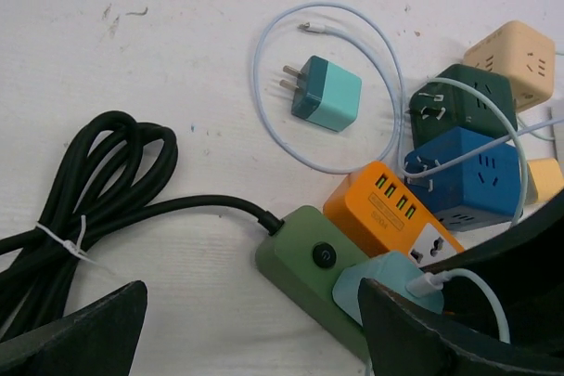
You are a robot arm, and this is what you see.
Comparing the teal charger at (326, 88) with the dark green cube at (441, 107), the fingertips are nearer to the teal charger.
Measured sideways from the fingers, the position of the tan cube at (515, 51) is 212 millimeters right.
The tan cube at (515, 51) lies at roughly 299 millimeters from the camera.
